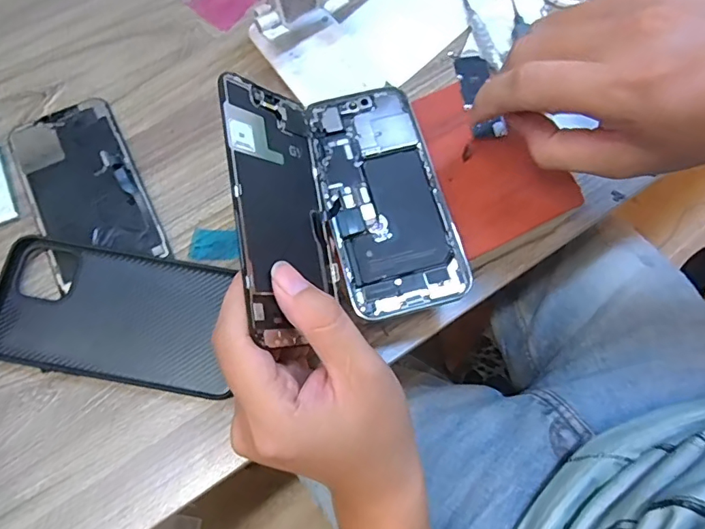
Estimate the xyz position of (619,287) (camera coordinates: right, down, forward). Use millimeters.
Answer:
(262, 22, 495)

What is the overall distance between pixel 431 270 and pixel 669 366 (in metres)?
0.303

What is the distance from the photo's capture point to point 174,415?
0.299m

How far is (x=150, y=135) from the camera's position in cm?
36.5

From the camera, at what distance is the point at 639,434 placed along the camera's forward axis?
0.396 metres

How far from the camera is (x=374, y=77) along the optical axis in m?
0.388

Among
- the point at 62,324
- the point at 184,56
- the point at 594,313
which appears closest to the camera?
the point at 62,324

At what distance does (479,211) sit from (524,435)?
0.230 m

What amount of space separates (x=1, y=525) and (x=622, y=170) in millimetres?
389

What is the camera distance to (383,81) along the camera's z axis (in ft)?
1.277

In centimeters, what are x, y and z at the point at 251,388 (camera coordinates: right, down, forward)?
(-4.5, 5.5, 21.8)

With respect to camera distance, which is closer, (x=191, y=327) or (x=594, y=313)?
(x=191, y=327)

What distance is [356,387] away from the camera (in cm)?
23.8

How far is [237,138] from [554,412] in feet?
1.194

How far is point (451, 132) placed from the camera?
32.9cm

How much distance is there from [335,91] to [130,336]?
0.759 feet

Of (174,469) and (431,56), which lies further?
(431,56)

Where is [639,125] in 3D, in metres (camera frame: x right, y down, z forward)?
(0.127, -0.062, 0.225)

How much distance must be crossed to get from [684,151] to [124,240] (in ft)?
1.073

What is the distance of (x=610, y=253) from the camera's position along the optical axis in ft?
1.670

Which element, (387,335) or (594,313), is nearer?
(387,335)

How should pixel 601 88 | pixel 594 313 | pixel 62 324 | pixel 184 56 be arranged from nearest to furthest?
pixel 601 88 → pixel 62 324 → pixel 184 56 → pixel 594 313

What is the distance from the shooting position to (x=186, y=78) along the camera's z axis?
1.261ft
